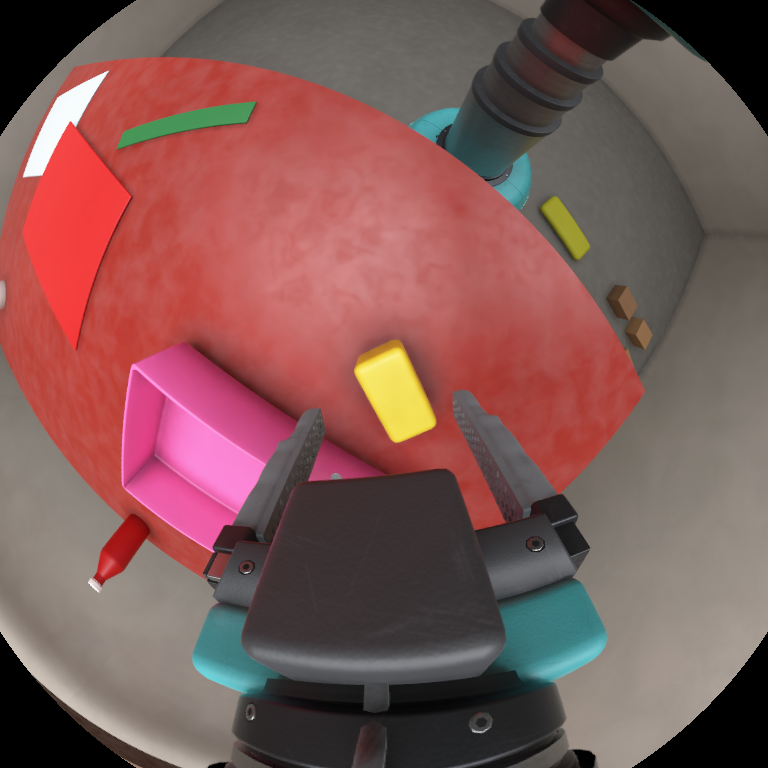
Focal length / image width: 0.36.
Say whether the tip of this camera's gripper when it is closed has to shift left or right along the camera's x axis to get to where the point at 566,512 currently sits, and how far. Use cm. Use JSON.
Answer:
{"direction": "right", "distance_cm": 5.1}

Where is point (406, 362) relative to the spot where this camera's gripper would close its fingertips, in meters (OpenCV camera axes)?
(0.018, -0.036, 0.073)

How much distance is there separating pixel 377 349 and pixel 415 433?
0.293ft

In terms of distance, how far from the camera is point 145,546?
812mm

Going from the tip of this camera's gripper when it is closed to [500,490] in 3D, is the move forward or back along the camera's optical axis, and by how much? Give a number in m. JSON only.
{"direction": "back", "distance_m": 0.078}

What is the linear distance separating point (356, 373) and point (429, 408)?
0.250 ft

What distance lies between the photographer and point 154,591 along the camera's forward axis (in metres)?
0.673

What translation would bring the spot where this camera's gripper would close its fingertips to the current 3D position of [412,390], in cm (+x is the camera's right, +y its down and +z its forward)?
(2.4, -1.1, 8.0)

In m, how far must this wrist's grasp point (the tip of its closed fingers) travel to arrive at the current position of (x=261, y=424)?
0.154

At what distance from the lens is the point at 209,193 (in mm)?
218

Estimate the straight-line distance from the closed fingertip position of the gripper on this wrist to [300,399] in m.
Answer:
0.167

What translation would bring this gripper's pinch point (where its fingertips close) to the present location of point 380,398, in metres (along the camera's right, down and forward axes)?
(-0.005, -0.004, 0.082)

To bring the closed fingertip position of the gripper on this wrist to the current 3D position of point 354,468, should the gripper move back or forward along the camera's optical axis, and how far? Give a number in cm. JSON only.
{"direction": "forward", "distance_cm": 13.3}

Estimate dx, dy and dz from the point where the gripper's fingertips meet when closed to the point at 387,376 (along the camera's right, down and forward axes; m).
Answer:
(0.001, -0.024, 0.075)

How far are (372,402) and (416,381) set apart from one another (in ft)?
0.147

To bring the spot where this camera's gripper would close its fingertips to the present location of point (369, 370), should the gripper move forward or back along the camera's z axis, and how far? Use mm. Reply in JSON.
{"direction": "forward", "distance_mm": 73}

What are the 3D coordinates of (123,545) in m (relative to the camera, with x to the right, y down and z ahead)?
(-0.556, 0.345, 0.323)

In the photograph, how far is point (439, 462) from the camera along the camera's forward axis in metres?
0.335

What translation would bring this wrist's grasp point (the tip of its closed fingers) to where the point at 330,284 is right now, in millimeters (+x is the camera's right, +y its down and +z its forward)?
(-56, -117, 94)

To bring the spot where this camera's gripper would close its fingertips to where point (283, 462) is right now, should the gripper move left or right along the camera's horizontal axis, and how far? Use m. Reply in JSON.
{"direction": "left", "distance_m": 0.046}
